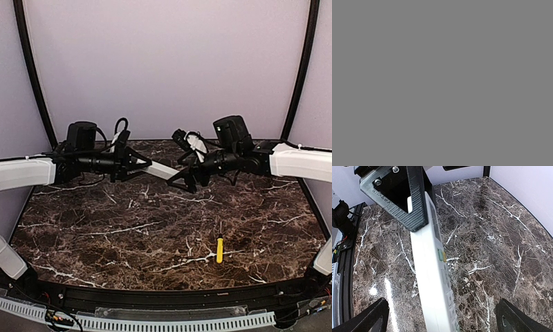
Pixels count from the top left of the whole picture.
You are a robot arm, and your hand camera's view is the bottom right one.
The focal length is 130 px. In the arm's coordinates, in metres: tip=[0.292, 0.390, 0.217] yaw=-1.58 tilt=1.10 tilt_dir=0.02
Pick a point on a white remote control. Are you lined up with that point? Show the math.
White remote control: at (431, 280)
Spot straight below the gripper: (442, 307)
Offset right in the picture ≈ -0.007 m
Offset up in the picture ≈ 0.017 m
Picture right, in the arm's axes = (cos(yaw), sin(yaw)) = (cos(-1.58), sin(-1.58)) = (-0.009, -1.000)
Picture up, in the arm's axes = (-sin(yaw), cos(yaw)) = (1.000, -0.009)
Move = offset right * picture right + offset up * picture up = -0.007 * (-0.009, -1.000) + 0.017 * (1.000, -0.009) = (0.017, 0.007) m
New position = tip + move = (0.292, 0.390) + (0.017, 0.007) = (0.309, 0.397) m
Distance to move = sqrt(0.017^2 + 0.007^2) = 0.018 m
Lined up (within 0.02 m)? 0.018 < 0.02, so yes
